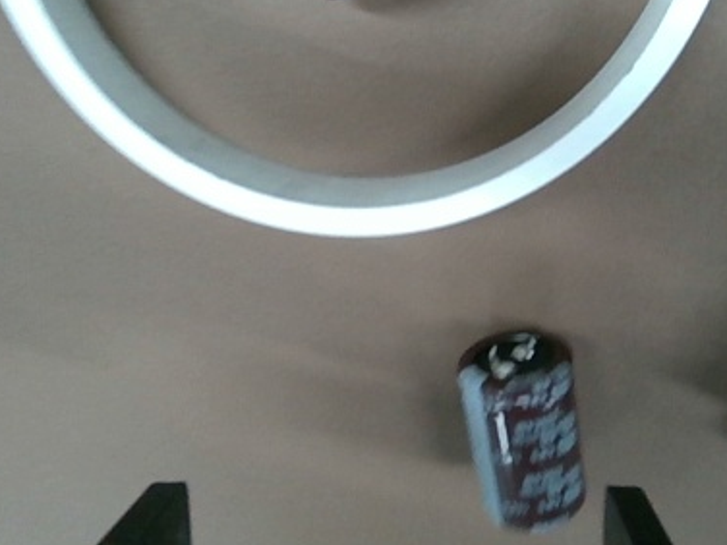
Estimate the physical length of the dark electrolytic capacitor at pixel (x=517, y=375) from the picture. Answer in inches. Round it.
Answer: 2
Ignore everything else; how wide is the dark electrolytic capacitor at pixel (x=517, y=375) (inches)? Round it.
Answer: 1
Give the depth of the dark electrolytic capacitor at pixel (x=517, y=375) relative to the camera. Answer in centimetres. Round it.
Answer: 19
